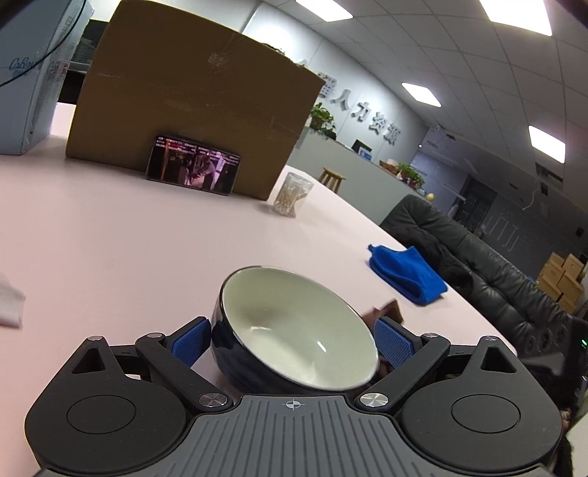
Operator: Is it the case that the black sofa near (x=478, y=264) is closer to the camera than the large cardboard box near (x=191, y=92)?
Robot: No
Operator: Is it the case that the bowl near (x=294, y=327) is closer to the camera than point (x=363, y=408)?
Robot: No
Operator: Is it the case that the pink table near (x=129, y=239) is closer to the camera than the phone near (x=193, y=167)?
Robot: Yes
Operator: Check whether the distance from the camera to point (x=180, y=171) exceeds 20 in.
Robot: No
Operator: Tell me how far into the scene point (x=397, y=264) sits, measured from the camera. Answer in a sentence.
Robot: The camera sees point (x=397, y=264) at a depth of 0.545 m.
